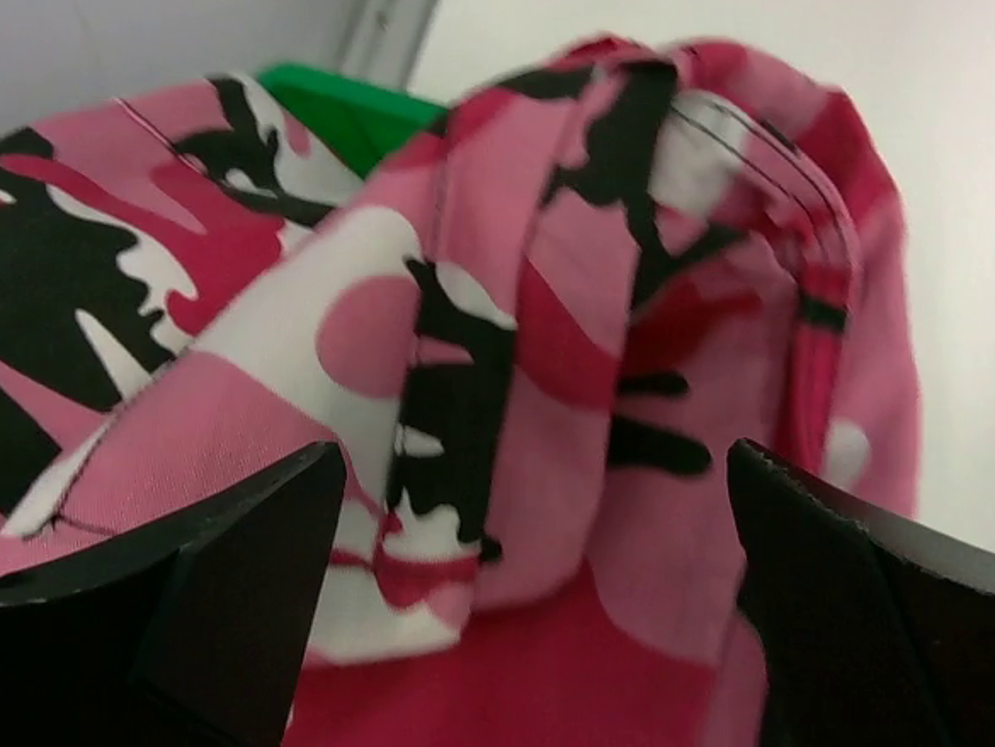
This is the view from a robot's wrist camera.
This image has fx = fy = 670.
Determine if the end effector, advanced 8.5cm along its pointing direction, would still be short of the pink cloth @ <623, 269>.
no
Tell me the sideways distance I'd have to cover to line up with the pink cloth. Roughly is fine. Reply in plain English.
Estimate: 2cm right.
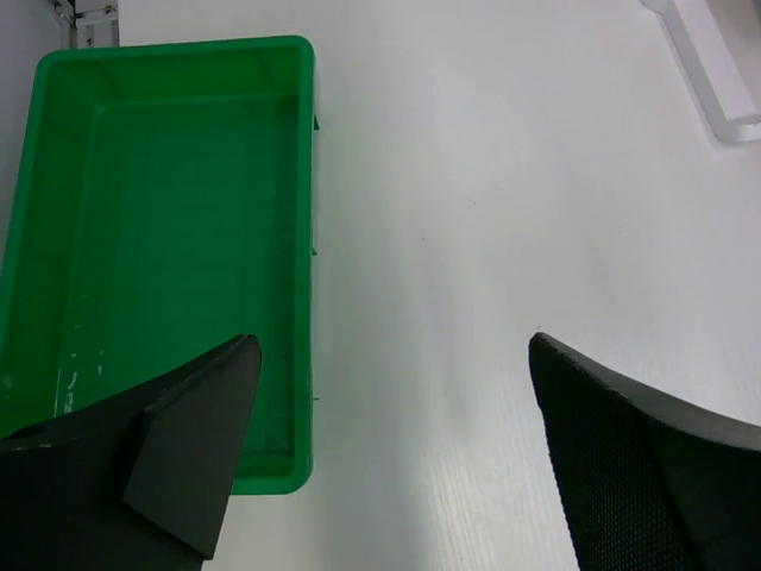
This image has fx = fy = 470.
Determine if the end effector, advanced 37cm along its pointing direction, would still be short of the green tray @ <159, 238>.
no
Tell me the sideways distance I'd have to cover to line up with the green tray. Roughly is fine. Reply in plain English.
Estimate: 21cm left.
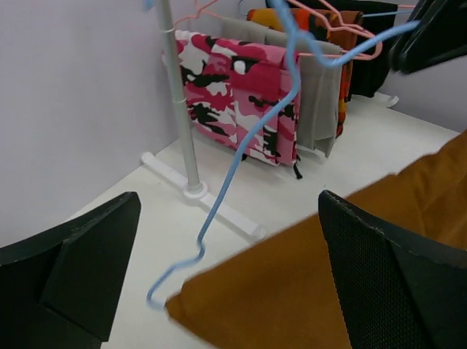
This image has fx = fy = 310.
Tell me the sideways distance I'd have to cover to line up with the brown cloth @ <268, 297>. Roughly is fine. Reply in plain English.
Estimate: 3cm right.
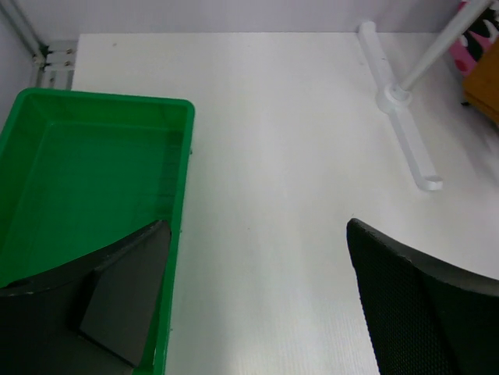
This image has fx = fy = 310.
Tell me the sideways distance I'd have to cover to line up with the green tray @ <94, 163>. Roughly is fine. Reply in plain English.
Estimate: 24cm left.
